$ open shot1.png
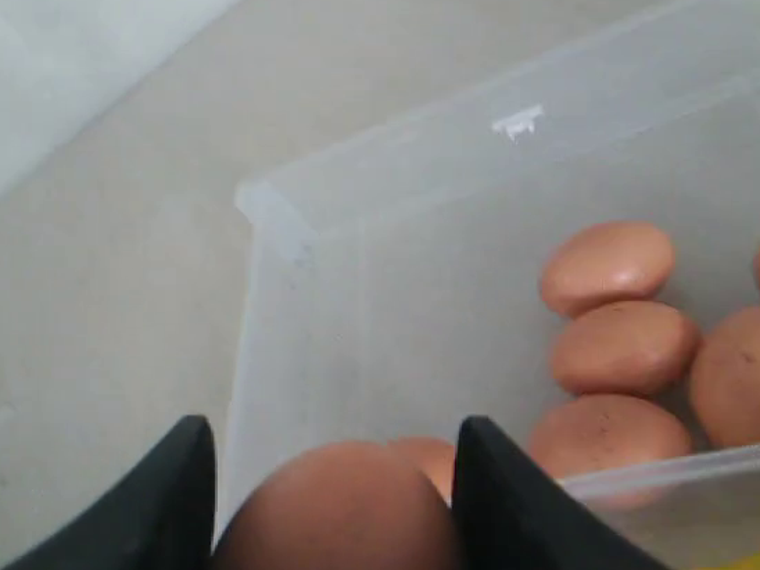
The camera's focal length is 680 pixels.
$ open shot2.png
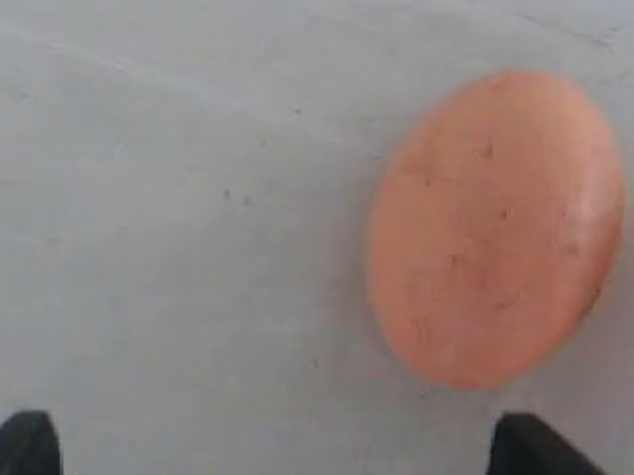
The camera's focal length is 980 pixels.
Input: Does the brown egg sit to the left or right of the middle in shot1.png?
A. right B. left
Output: A.
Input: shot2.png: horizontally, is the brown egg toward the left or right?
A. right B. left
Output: A.
